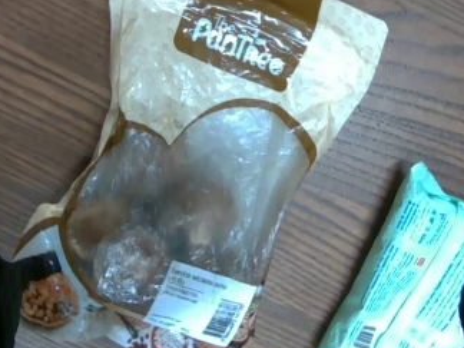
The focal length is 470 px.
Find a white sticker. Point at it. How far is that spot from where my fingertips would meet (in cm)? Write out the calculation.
Where the fingertips would meet: pixel (232, 281), depth ≈ 9.5 cm
White sticker: pixel (205, 310), depth ≈ 23.7 cm
Ahead = object depth - fingertip depth = 23.7 - 9.5 = 14.2 cm
Right of the fingertips ≈ -1.5 cm
Down from the fingertips ≈ 6.5 cm
Distance = sqrt(ahead^2 + right^2 + down^2) = sqrt(14.2^2 + (-1.5)^2 + 6.5^2) = 15.7 cm
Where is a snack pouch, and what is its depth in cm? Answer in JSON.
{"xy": [205, 145], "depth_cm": 24.6}
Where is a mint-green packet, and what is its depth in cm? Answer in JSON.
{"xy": [423, 274], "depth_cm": 25.7}
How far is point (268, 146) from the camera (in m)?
0.255
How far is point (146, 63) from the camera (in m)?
0.240
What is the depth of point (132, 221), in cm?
23.1
